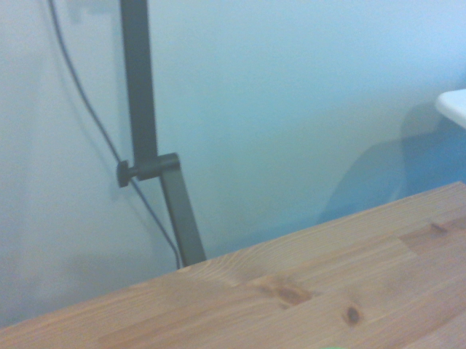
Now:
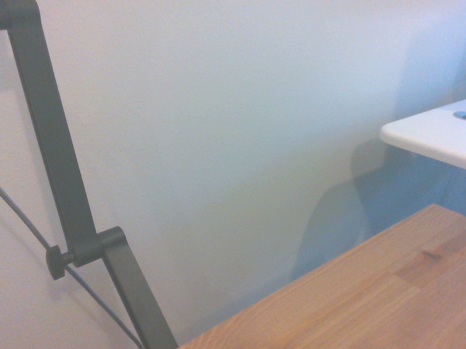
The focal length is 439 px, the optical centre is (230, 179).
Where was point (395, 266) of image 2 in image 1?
[402, 231]
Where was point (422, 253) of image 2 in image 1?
[431, 224]
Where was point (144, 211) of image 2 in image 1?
[198, 139]
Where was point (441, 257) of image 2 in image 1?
[447, 232]
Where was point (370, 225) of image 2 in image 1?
[408, 184]
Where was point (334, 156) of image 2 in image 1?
[385, 115]
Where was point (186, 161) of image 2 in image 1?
[242, 101]
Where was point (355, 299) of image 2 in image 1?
[357, 252]
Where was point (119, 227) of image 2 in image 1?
[176, 154]
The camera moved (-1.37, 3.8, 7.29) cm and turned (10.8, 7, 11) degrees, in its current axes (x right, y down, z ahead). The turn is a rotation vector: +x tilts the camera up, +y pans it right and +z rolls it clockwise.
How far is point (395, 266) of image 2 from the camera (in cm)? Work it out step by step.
Match in image 1: (402, 231)
Lens distortion: small
Corrected for the turn = (402, 231) rotated by (-10.8, -7, -11) degrees = (362, 284)
Disparity in x = 362 - 395 = -33 px
Pixels from centre = 362 - 230 = 132 px
Depth = (focal length * move right - pixels from centre * move ahead) / disparity = (439 * (-1.37) - 132 * 7.29) / (-33) = (-601.43 - 962.28) / (-33) = -1563.71 / (-33) = 47.4 cm
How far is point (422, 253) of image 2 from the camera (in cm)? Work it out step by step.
Match in image 1: (431, 224)
Lens distortion: small
Corrected for the turn = (431, 224) rotated by (-10.8, -7, -11) degrees = (387, 271)
Disparity in x = 387 - 422 = -35 px
Pixels from centre = 387 - 230 = 157 px
Depth = (focal length * move right - pixels from centre * move ahead) / disparity = (439 * (-1.37) - 157 * 7.29) / (-35) = (-601.43 - 1144.53) / (-35) = -1745.96 / (-35) = 49.9 cm
